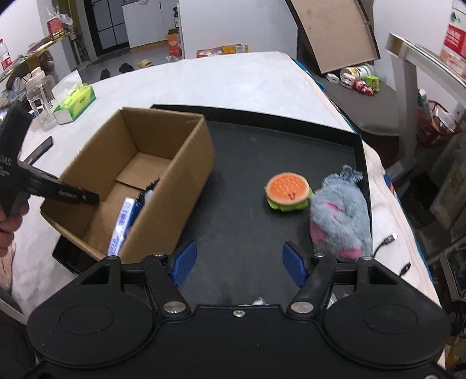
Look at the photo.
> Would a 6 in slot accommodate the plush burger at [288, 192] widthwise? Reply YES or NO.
YES
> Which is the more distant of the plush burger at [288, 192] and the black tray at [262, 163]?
black tray
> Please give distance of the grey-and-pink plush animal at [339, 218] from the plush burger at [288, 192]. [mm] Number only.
78
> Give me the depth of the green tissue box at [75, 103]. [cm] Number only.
48.3
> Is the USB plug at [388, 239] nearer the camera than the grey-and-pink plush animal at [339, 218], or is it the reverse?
grey-and-pink plush animal
